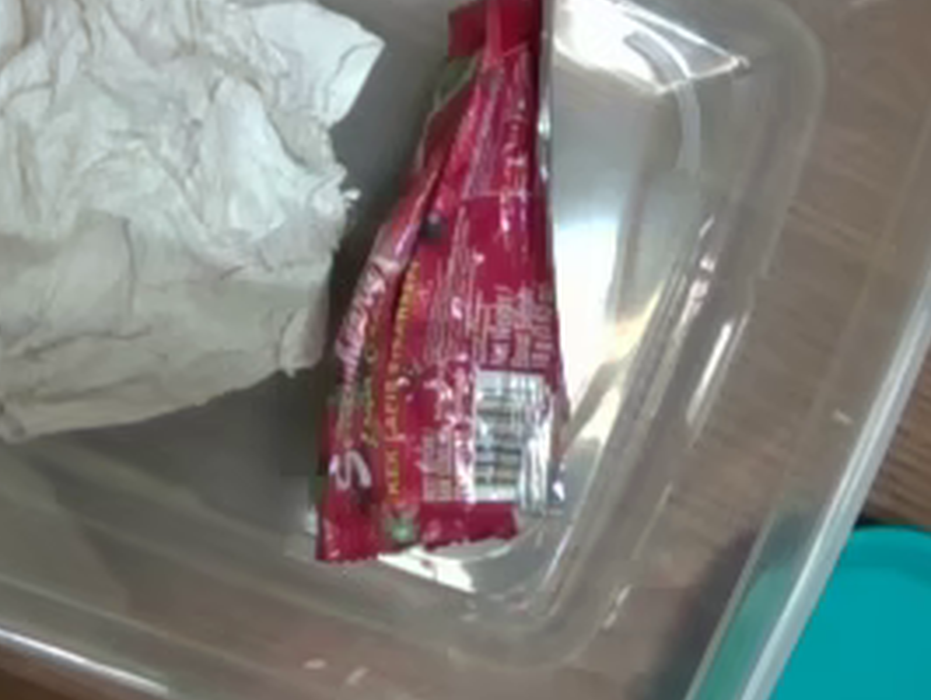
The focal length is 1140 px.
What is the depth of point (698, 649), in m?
0.31
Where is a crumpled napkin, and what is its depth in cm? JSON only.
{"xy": [47, 71], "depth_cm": 24.4}
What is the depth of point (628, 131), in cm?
30.4
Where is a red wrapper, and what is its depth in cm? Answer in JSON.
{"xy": [449, 285], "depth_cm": 26.3}
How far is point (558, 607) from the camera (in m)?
0.31
